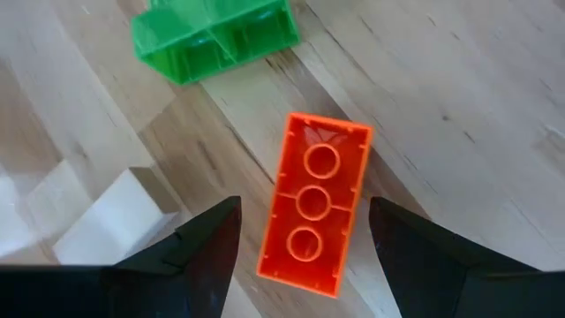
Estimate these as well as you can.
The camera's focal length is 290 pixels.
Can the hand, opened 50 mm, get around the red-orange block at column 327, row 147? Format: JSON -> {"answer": true}
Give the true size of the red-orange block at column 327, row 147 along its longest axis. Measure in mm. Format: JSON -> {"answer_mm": 63}
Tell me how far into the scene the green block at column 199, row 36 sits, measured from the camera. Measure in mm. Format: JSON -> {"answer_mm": 113}
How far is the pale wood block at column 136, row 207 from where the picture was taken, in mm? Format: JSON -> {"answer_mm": 131}
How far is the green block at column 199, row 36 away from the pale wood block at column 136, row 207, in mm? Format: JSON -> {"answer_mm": 80}
